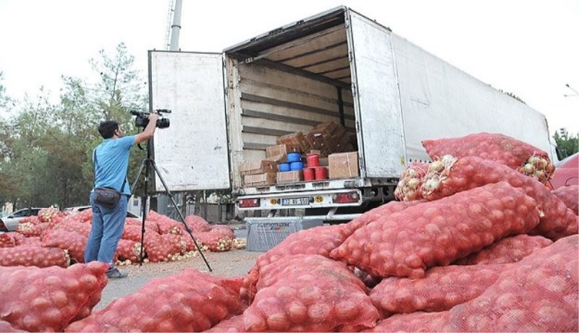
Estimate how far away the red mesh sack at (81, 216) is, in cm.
661.7
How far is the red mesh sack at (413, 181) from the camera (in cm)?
273.8
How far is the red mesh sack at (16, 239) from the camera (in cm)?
571.5
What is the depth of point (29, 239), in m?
5.72
